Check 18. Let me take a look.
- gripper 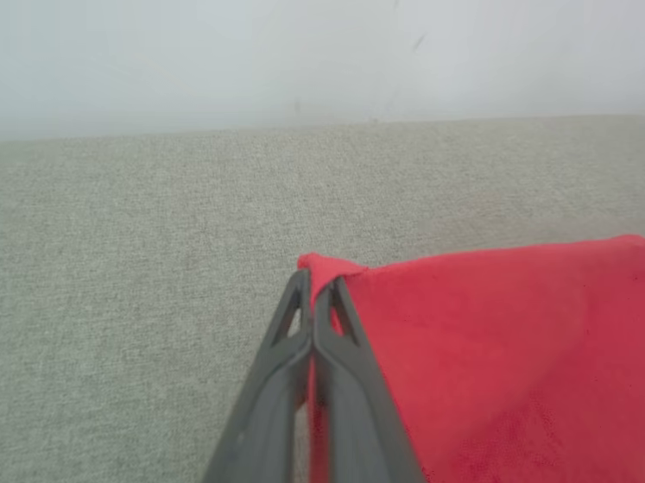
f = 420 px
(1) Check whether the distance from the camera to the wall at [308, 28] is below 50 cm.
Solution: Yep
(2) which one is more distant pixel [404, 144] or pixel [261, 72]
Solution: Pixel [261, 72]
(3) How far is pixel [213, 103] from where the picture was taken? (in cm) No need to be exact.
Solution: 42 cm
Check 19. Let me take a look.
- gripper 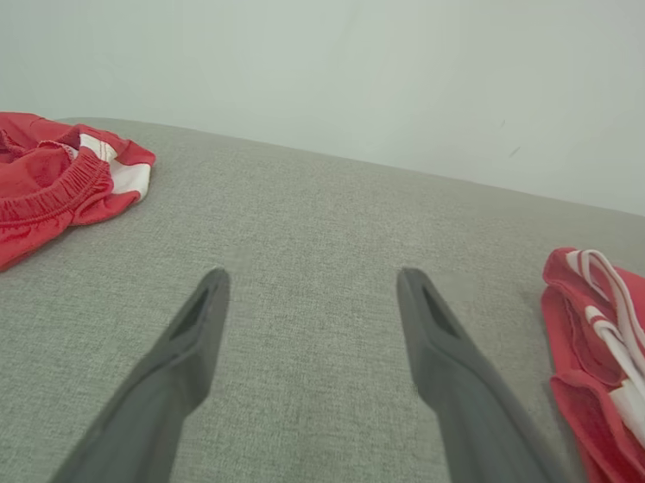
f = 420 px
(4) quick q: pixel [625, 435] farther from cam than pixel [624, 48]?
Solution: Nope
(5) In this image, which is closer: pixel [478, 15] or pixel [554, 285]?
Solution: Pixel [554, 285]
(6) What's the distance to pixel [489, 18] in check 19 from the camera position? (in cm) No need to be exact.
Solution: 54 cm
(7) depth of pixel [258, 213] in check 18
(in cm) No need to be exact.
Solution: 21 cm
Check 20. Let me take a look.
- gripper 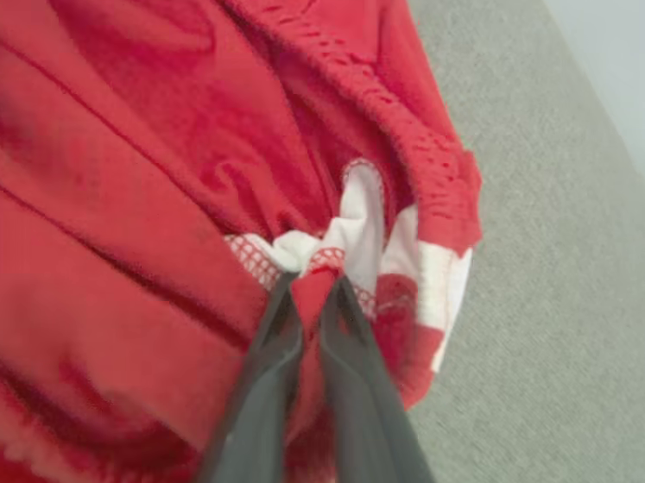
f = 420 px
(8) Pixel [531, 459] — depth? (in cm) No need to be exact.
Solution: 19 cm
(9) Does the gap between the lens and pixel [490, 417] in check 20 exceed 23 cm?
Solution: Nope
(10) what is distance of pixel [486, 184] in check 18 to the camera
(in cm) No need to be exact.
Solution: 25 cm
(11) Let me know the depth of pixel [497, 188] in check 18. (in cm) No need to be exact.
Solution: 25 cm
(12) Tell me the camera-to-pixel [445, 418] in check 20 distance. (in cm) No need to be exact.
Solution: 16 cm
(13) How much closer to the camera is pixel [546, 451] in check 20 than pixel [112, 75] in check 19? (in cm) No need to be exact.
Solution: 40 cm
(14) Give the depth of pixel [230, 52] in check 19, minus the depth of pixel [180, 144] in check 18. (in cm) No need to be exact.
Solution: 31 cm
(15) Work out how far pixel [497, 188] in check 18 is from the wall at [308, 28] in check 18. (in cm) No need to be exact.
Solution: 24 cm
